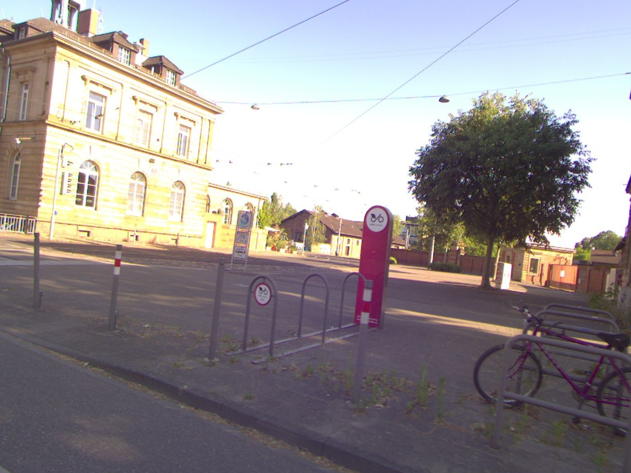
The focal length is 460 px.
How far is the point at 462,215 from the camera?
2291cm

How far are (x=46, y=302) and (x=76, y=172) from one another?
21793mm

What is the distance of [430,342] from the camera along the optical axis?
727 centimetres

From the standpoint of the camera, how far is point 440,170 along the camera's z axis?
22.2 m

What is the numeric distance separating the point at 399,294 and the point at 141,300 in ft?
30.3

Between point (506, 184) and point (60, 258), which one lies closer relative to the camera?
point (60, 258)

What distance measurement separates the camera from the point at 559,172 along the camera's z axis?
1943cm

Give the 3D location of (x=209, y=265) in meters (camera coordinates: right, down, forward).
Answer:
(-4.43, 1.21, 19.50)

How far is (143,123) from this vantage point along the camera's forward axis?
30.6 metres

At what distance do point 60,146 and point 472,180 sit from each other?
2187cm

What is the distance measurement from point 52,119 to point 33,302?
21.8m

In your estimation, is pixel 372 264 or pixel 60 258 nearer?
pixel 372 264

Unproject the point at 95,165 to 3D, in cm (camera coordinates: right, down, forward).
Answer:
(-1304, -408, 2787)

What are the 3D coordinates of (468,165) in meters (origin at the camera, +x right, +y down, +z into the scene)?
(7.11, -3.17, 21.36)

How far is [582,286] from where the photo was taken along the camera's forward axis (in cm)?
3258

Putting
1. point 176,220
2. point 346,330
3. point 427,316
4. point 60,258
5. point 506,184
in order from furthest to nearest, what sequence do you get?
point 176,220 → point 506,184 → point 60,258 → point 427,316 → point 346,330

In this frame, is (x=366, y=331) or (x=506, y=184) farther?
(x=506, y=184)

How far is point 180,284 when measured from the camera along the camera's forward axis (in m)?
11.0

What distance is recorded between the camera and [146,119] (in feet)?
101

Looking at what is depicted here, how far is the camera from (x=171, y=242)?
1295 inches

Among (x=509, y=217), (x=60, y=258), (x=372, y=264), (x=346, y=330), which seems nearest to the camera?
(x=346, y=330)

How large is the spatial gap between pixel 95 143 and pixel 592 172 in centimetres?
2629

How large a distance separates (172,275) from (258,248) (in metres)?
29.2
